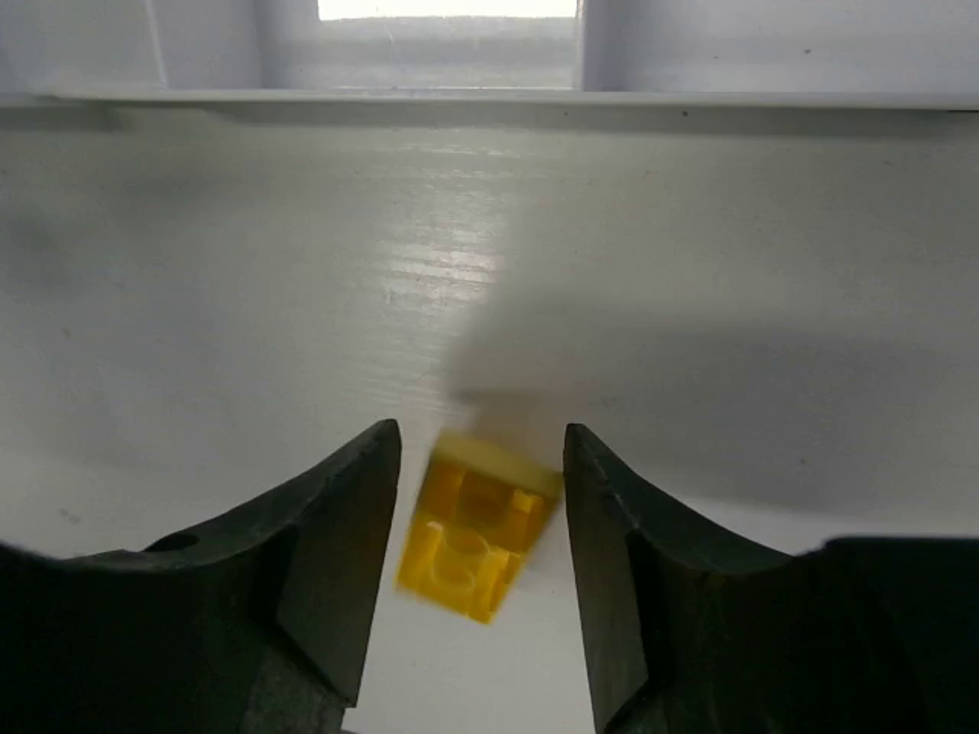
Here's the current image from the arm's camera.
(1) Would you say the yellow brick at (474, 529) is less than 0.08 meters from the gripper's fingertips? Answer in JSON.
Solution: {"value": true}
